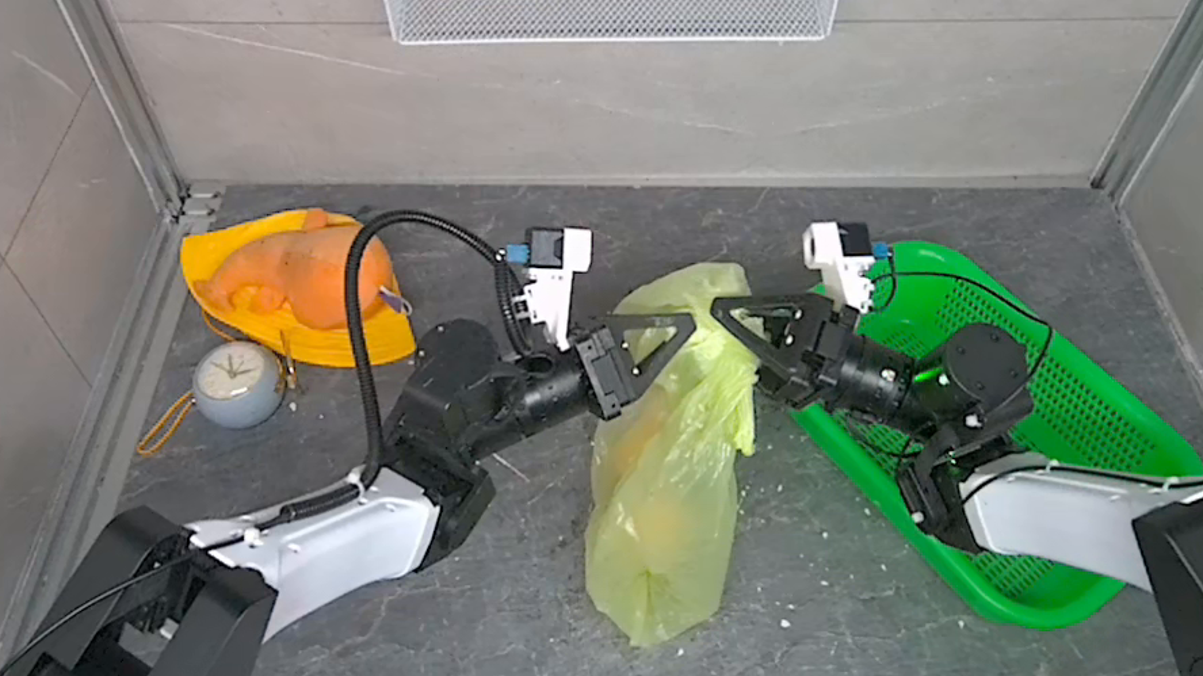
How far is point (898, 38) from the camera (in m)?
1.102
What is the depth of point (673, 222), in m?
1.202
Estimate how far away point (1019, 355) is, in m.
0.673
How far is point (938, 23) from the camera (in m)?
1.089
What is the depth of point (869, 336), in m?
0.752
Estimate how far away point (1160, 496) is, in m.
0.547
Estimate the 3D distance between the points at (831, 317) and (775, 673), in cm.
34.6
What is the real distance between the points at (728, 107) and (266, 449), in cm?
64.5
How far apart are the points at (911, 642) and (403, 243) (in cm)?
69.5
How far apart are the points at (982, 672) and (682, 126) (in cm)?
66.7
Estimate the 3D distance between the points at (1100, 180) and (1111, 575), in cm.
82.0
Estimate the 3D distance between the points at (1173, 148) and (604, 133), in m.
0.684
